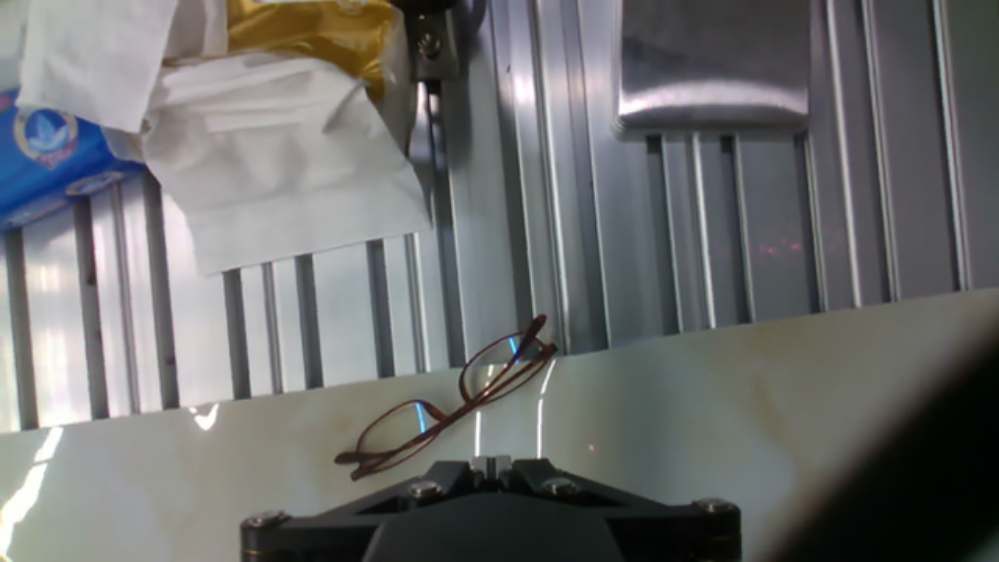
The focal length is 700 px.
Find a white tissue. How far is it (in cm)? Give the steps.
Pixel: (278, 164)
Edges: (156, 177), (387, 129)
Size in the image = √((387 − 156)² + (177 − 129)²) = 236 px
Real size ≈ 12.4 cm
Distance from the camera = focal length × real size ÷ size in the image = 700 × 12.4 ÷ 236 = 36.8 cm
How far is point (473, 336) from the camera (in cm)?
38.9
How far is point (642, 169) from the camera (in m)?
0.388
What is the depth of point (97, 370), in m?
0.392
